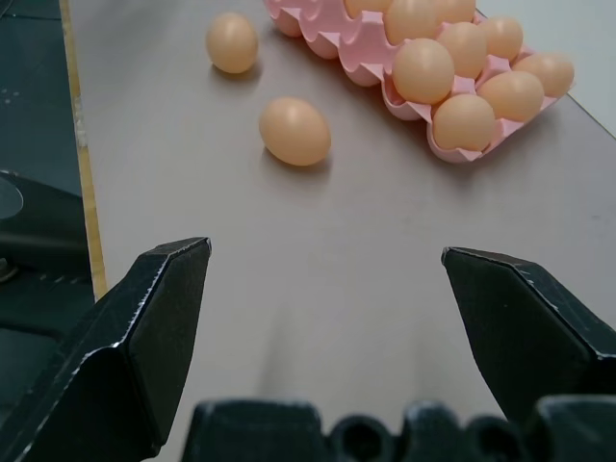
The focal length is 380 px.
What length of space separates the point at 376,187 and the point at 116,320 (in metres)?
0.207

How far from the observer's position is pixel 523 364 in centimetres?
7.1

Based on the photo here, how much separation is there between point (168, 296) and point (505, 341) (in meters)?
0.066

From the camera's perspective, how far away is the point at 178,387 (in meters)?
0.074

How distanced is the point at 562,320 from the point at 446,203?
19.0 centimetres

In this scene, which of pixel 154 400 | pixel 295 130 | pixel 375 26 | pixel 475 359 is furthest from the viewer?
pixel 375 26

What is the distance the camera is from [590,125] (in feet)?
0.975

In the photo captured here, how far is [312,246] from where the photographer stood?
217 millimetres

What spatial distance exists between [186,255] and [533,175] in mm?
262

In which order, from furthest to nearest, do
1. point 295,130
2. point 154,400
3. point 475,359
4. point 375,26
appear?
point 375,26, point 295,130, point 475,359, point 154,400

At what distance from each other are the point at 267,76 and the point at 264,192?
118 millimetres

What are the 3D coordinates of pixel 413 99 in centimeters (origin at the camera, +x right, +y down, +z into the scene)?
(7.2, -8.5, 24.8)

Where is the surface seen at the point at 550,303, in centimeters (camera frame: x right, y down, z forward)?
(4.3, 1.3, 6.5)

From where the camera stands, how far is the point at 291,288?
0.202 metres

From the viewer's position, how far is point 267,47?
322mm

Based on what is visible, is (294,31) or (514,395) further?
(294,31)

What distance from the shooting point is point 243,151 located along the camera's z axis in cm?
25.5

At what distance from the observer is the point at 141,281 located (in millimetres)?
67

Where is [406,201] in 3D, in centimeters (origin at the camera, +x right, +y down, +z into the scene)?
(6.6, -1.8, 24.1)

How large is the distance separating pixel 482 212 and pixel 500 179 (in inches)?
1.42

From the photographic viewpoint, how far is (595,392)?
0.192ft

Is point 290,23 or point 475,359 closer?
point 475,359

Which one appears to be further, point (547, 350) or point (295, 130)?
point (295, 130)
